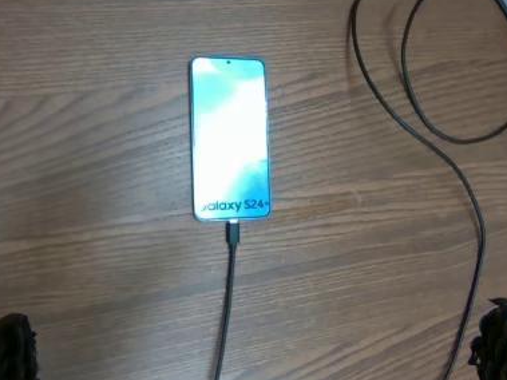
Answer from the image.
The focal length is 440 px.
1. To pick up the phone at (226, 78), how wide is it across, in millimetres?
74 mm
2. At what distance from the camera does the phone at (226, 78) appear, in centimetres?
42.4 cm
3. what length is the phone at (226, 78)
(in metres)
0.156 m
